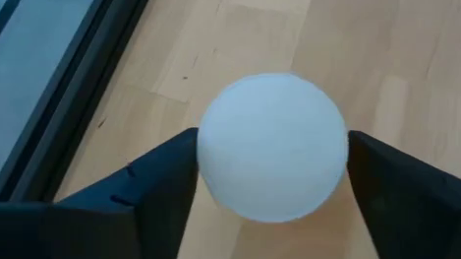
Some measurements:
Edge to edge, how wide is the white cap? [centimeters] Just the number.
4.3

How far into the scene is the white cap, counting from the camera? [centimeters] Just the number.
9.1

